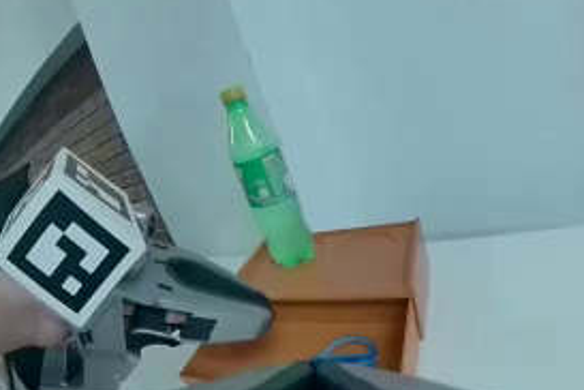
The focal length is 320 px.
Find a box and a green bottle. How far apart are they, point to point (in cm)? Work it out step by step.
Box: at (366, 281), depth ≈ 34.9 cm
Green bottle: at (257, 157), depth ≈ 36.6 cm
Difference across the image ≈ 18.7 cm
Depth difference = 36.6 − 34.9 = 1.7 cm
Straight-line distance = √(difference across the image² + depth difference²) = √(18.7² + 1.7²) = 18.8 cm
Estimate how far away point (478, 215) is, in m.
0.637
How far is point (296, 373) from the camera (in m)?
0.097
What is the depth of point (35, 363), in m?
0.174
